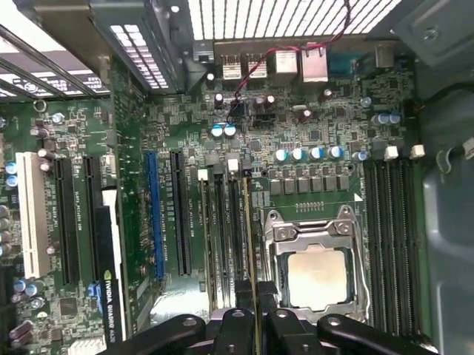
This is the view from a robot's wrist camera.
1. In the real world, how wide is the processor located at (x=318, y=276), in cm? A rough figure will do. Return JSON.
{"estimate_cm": 4}
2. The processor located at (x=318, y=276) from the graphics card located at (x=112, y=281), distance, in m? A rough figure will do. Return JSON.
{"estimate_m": 0.14}
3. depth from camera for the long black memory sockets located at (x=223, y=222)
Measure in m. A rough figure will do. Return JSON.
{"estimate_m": 0.22}
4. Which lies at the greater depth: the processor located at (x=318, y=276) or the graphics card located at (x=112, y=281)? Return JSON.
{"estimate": "processor"}
